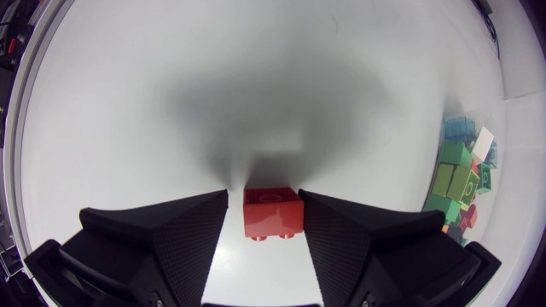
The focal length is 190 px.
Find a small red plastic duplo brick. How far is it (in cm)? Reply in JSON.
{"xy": [272, 217], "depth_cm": 10.5}
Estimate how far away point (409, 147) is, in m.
0.14
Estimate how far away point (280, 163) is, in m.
0.13
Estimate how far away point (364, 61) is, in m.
0.13
